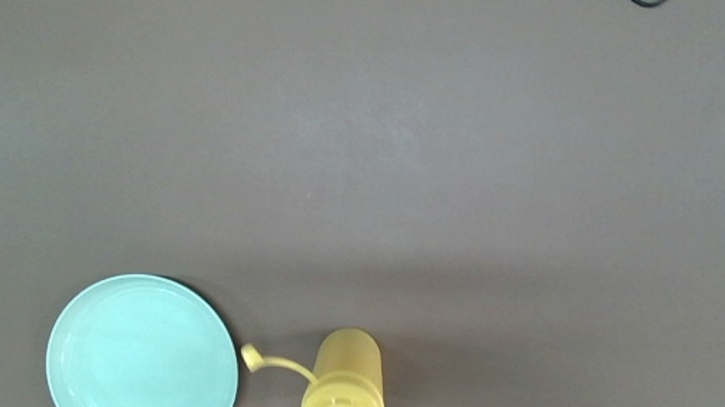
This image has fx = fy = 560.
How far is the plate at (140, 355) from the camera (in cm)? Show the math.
Physical size: about 19.8 cm
Opposite edges: (47, 346), (236, 386)
Size in pixels = sqrt((236 - 47)^2 + (386 - 346)^2) = 193 px
Depth = focal length * physical size / size in pixels = 560 * 19.8 / 193 = 57.5 cm
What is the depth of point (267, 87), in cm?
55.5
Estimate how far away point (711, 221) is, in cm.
54.5
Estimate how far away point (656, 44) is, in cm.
53.3
